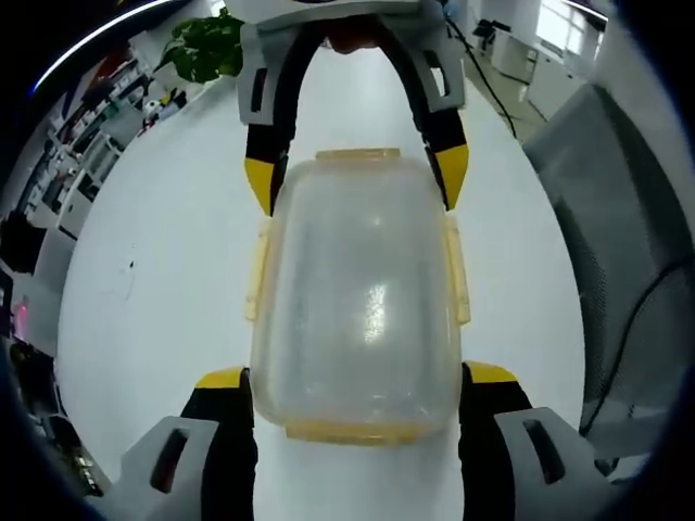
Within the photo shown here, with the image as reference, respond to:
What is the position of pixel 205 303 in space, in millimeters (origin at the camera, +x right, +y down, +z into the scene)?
(-151, 42, 199)

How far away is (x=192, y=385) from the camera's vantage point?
0.165 m

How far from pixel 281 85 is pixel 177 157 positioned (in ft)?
1.305

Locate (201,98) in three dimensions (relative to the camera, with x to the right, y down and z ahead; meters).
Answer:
(-0.476, -0.514, 0.462)

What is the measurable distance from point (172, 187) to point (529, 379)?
539 millimetres

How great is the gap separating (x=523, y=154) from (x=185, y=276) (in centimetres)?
47.7

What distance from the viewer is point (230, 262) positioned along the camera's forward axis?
213 mm

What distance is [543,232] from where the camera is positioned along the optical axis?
192mm

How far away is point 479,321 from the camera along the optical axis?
169 millimetres

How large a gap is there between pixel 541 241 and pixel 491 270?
3.34 inches

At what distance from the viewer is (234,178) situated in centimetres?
26.3

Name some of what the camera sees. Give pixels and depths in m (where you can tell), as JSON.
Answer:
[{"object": "green plant", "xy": [206, 49]}, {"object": "white table", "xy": [163, 250], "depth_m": 0.234}, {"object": "grey mesh chair", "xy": [619, 271]}, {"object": "clear plastic container", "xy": [358, 293]}]

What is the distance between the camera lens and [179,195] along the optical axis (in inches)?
10.65

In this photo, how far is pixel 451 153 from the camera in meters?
0.115

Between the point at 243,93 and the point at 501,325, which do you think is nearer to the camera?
the point at 243,93

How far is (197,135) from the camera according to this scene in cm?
34.5

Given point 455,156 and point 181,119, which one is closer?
point 455,156

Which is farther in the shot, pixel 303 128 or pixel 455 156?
pixel 303 128
